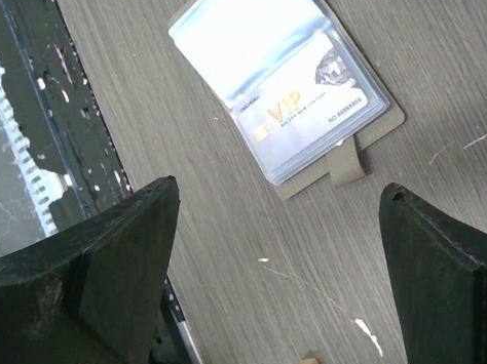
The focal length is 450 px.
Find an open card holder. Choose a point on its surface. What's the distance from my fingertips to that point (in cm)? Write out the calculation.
Where the fingertips would meet: at (276, 192), depth ~ 14.9 cm
Open card holder: at (266, 51), depth ~ 29.4 cm
Ahead = object depth - fingertip depth = 29.4 - 14.9 = 14.5 cm
Right of the fingertips ~ -1.0 cm
Down from the fingertips ~ -7.6 cm
Distance = sqrt(ahead**2 + right**2 + down**2) = sqrt(14.5**2 + (-1.0)**2 + (-7.6)**2) = 16.4 cm
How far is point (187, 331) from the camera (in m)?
0.371
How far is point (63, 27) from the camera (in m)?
0.393
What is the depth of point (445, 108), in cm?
26.2
